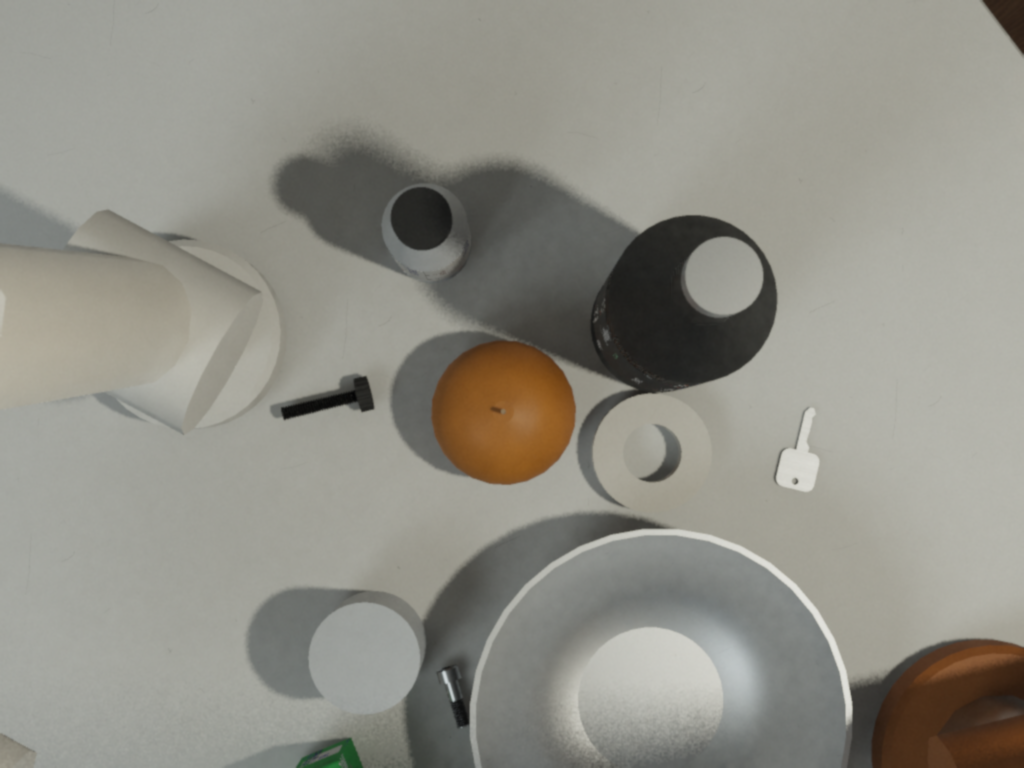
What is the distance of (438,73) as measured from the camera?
38.72 inches

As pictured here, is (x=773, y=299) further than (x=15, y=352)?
Yes

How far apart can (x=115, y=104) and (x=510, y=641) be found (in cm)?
37.0

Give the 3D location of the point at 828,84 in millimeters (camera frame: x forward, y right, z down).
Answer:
(983, 177, -167)

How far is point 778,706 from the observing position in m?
0.954

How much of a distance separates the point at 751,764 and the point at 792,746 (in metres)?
0.027

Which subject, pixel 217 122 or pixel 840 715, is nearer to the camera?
pixel 840 715

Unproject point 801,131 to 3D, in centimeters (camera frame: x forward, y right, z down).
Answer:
(98.3, 16.1, -14.1)

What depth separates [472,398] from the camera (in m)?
0.910

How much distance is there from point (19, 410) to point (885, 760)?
1.672 ft

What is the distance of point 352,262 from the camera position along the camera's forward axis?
98.0 cm

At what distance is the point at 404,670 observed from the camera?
907 mm

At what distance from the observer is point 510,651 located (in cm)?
93.5

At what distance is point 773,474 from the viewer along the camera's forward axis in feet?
3.206

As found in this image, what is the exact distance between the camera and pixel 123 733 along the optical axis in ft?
3.192

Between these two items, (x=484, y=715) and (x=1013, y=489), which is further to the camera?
(x=1013, y=489)

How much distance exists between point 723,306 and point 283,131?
0.385 metres
